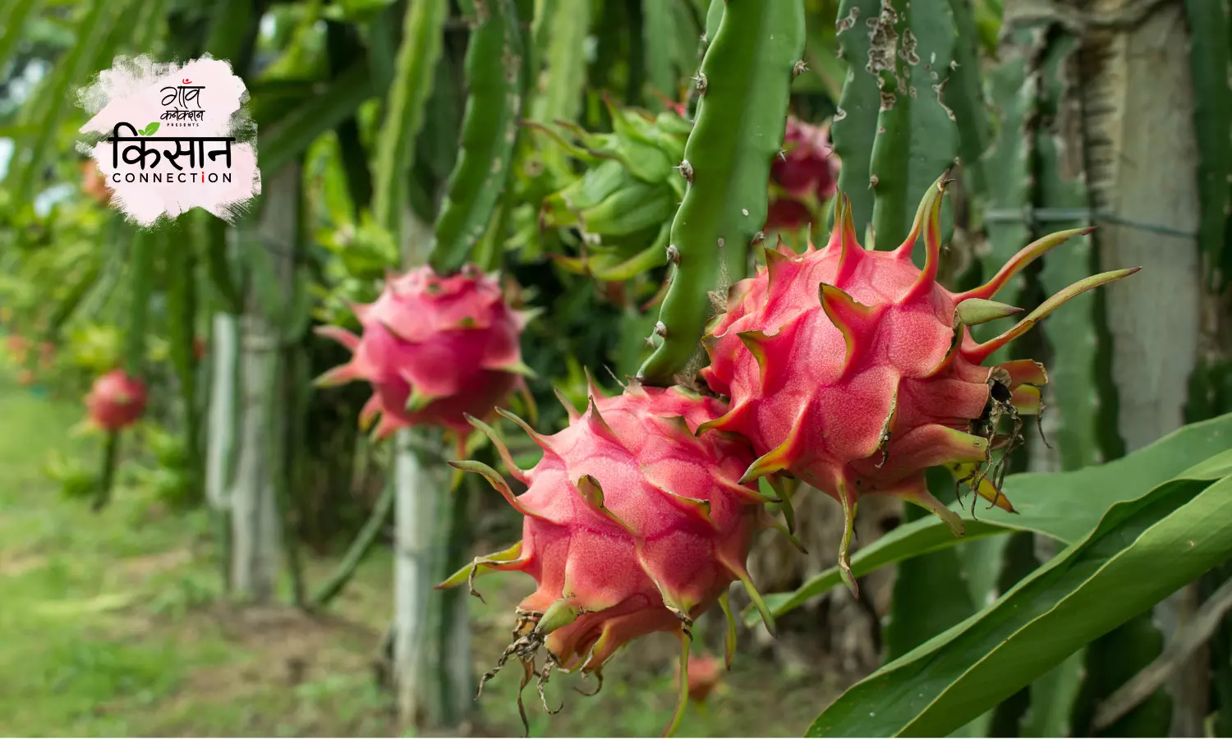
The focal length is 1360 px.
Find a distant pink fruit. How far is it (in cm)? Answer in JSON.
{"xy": [433, 351], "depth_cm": 79.9}
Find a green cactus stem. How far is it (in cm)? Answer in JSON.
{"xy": [1067, 271], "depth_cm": 82.4}
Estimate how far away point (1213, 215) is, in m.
0.82
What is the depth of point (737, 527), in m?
0.57
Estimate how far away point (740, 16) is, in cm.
61.1
